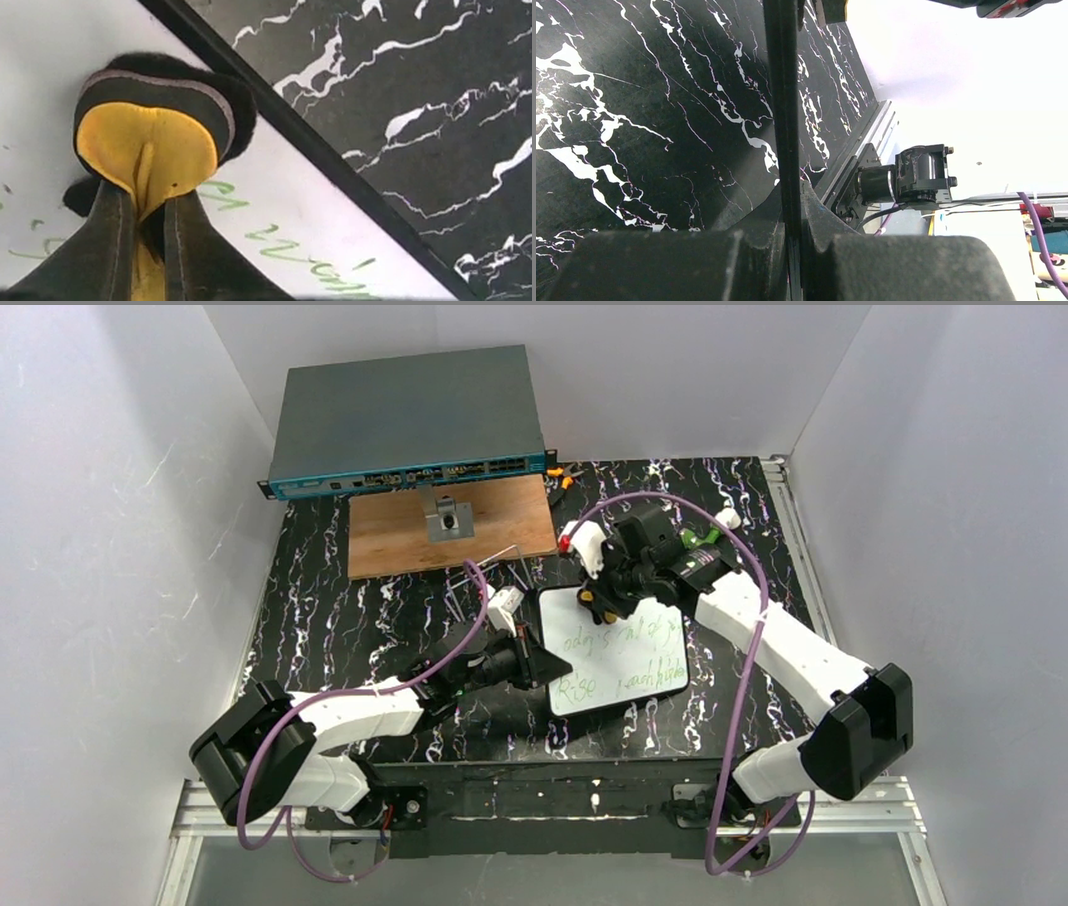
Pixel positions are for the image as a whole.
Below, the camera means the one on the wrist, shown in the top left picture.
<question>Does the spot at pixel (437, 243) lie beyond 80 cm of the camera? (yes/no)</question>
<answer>no</answer>
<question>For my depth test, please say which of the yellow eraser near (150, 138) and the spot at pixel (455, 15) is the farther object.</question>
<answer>the spot at pixel (455, 15)</answer>
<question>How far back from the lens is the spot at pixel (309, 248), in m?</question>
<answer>about 0.190 m</answer>
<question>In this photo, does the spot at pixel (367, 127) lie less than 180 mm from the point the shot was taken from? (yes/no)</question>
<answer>no</answer>
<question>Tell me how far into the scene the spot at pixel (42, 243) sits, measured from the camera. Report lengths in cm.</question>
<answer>about 18.5 cm</answer>
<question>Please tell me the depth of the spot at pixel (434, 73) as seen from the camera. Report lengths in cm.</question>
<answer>about 34.9 cm</answer>
